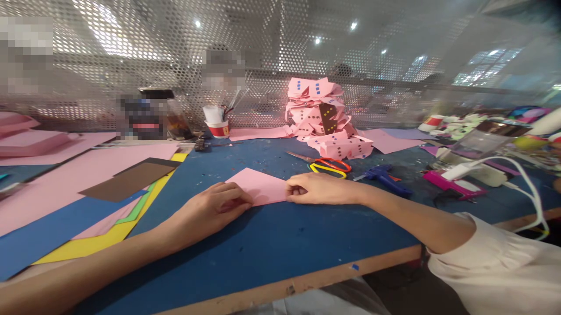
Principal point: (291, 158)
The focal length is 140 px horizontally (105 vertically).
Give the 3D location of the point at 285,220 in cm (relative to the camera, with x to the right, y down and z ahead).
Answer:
(-1.0, 14.2, 23.6)

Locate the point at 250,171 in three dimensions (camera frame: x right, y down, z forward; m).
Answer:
(-0.101, 0.045, 0.342)

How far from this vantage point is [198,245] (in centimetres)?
19.0

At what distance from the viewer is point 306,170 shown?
365mm

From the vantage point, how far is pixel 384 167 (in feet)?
1.208

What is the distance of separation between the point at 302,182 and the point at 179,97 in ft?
1.731

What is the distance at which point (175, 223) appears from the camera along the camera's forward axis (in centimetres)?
17.1

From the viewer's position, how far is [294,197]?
0.818 feet

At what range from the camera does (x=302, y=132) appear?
19.85 inches

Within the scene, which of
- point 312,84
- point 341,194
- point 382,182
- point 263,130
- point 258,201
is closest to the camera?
point 341,194

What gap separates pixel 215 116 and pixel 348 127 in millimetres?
465

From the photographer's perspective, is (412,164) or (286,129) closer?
(412,164)

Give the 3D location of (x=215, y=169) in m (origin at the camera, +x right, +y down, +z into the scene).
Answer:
(-0.188, 0.036, 0.340)

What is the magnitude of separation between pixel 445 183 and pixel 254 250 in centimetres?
44.9

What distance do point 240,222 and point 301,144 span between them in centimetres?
35.6

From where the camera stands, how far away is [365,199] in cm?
19.5

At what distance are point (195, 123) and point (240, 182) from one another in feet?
1.364

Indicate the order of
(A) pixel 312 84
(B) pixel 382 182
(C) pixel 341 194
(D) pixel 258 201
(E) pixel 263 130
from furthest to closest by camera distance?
1. (E) pixel 263 130
2. (A) pixel 312 84
3. (B) pixel 382 182
4. (D) pixel 258 201
5. (C) pixel 341 194

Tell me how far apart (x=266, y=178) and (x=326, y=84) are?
39.6 centimetres

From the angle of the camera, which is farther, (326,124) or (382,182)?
(326,124)

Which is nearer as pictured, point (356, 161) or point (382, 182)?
point (382, 182)

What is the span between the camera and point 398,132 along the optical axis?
0.686 m

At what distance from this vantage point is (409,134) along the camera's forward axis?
67.7 centimetres
